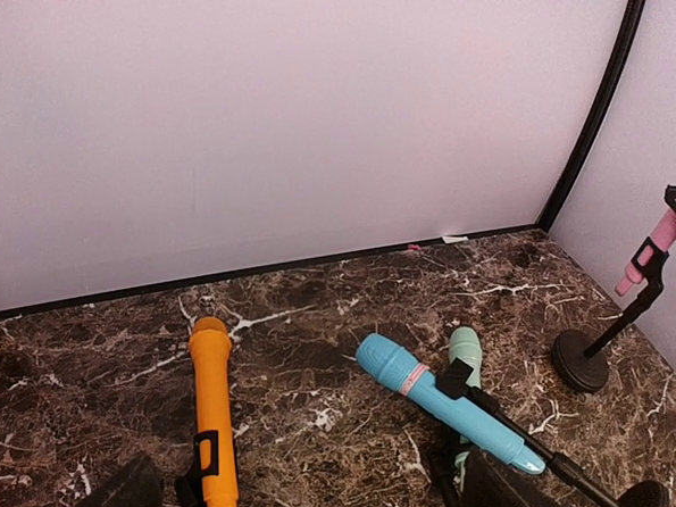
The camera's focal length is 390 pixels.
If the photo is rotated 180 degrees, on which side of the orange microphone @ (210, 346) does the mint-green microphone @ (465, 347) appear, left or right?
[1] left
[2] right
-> [1] left
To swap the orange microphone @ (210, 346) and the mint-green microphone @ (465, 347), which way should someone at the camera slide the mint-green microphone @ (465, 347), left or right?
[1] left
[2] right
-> [1] left
